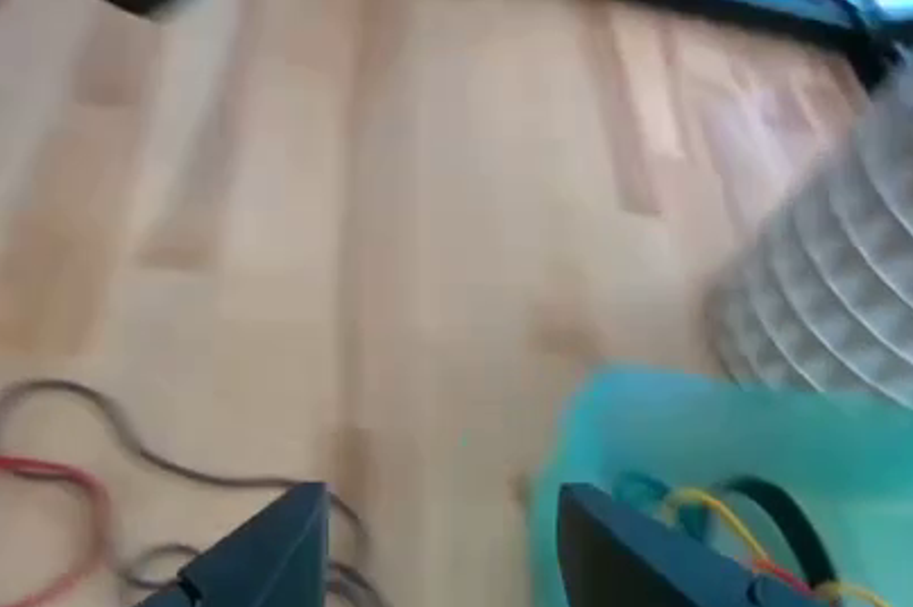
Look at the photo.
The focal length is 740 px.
the white patterned plant pot at pixel (889, 297) horizontal offset from tool tip: 166 millimetres right
the white patterned plant pot at pixel (889, 297) camera depth: 260 millimetres
